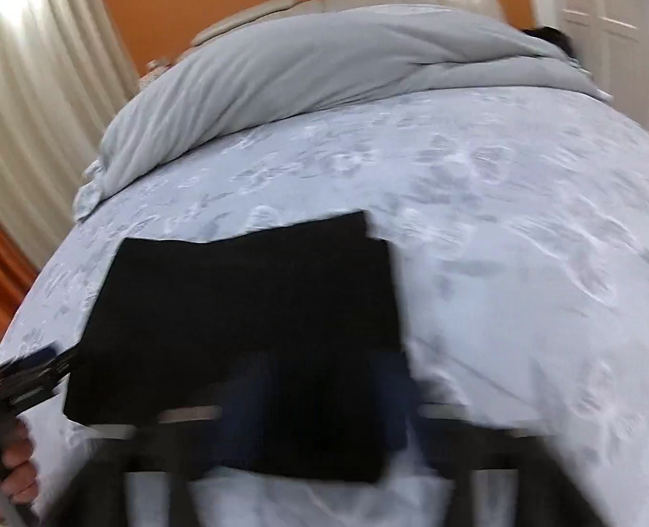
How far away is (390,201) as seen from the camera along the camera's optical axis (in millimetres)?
305

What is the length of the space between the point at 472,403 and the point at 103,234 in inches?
28.14

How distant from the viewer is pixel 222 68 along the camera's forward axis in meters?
0.541

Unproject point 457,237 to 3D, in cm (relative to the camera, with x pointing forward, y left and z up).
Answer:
(24.4, -11.9, 2.4)

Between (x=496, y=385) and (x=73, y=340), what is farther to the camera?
(x=73, y=340)

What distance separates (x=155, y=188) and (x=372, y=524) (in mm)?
727

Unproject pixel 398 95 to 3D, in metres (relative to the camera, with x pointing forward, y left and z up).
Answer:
(0.602, -0.175, 0.399)

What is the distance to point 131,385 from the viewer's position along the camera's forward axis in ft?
0.592

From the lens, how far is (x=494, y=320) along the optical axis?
179mm

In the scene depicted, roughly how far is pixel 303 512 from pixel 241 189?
16.26 inches

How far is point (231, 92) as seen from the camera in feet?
1.880

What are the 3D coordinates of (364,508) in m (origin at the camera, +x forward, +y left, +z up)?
(0.119, -0.023, -0.133)

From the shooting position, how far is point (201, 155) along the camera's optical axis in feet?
2.142

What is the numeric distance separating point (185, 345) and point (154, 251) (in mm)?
149

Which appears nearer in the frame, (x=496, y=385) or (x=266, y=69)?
(x=496, y=385)

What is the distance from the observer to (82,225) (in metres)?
0.658

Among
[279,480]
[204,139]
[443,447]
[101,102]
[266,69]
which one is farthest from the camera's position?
[101,102]

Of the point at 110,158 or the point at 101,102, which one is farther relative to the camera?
the point at 101,102

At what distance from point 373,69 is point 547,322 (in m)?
0.622

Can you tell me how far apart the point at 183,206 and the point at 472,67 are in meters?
0.756

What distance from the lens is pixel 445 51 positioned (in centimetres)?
55.8

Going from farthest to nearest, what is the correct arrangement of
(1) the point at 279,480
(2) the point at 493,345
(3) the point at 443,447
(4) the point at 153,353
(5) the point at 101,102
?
(5) the point at 101,102, (4) the point at 153,353, (2) the point at 493,345, (1) the point at 279,480, (3) the point at 443,447

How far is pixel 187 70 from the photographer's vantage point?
560 mm
